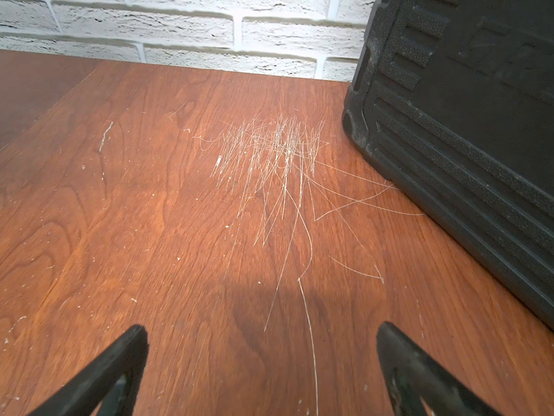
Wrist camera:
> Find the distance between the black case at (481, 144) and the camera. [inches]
6.5 inches.
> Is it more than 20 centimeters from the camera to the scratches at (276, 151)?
Yes.
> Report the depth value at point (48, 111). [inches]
10.9 inches.
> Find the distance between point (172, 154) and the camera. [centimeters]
24.4 centimeters.
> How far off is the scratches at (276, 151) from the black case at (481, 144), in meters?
0.167 meters.
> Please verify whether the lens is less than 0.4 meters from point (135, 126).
Yes.
